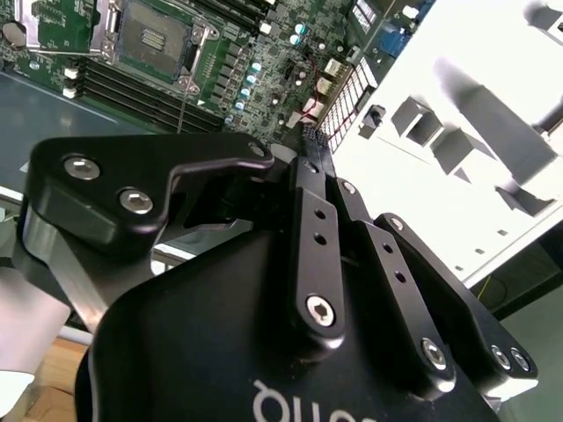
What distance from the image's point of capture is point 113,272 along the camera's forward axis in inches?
2.83

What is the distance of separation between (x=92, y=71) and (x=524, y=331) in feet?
7.118

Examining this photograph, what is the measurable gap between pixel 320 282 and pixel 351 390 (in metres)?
0.022

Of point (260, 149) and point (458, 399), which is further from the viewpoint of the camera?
point (260, 149)

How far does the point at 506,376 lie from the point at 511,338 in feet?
0.061

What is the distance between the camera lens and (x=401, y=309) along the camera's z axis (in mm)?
82

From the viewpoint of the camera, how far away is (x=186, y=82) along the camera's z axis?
32.8cm

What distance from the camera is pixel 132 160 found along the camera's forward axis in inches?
3.31

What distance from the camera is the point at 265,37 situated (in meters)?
0.301

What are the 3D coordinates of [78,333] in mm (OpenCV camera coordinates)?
(-589, 364, 1013)

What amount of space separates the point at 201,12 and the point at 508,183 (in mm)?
373

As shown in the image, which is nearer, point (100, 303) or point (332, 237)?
point (100, 303)

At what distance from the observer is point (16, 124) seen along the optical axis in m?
0.348

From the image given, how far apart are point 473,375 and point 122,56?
1.150ft

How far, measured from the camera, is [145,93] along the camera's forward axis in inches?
13.30

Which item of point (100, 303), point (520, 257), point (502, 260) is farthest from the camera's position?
point (520, 257)

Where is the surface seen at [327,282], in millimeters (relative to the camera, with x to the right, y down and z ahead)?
(11, 16, 78)

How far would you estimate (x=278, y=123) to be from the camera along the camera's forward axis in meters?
0.351

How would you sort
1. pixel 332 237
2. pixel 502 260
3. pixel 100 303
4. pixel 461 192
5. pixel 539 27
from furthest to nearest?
pixel 502 260 → pixel 461 192 → pixel 539 27 → pixel 332 237 → pixel 100 303

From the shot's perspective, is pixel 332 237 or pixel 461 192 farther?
pixel 461 192

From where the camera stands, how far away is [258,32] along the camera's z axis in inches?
11.65

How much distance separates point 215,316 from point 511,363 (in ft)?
0.259

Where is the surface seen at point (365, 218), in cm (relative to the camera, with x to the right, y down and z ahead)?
(3.0, 0.3, 12.3)
